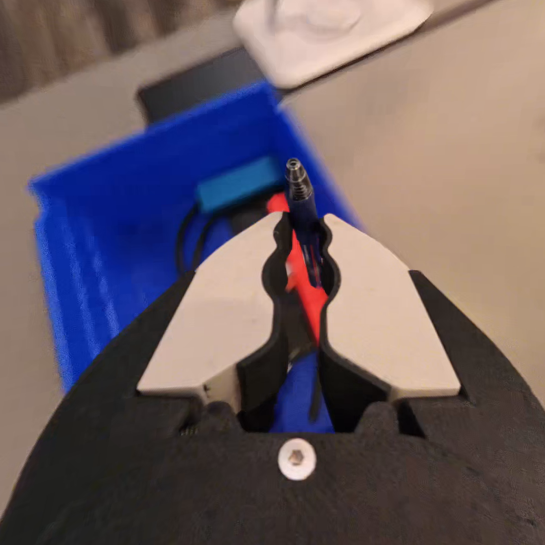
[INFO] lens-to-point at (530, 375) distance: 10.4 inches.
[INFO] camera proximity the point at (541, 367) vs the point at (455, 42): The point at (541, 367).
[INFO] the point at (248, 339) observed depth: 3.0 inches.
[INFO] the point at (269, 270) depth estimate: 3.8 inches.
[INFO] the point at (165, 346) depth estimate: 3.0 inches.
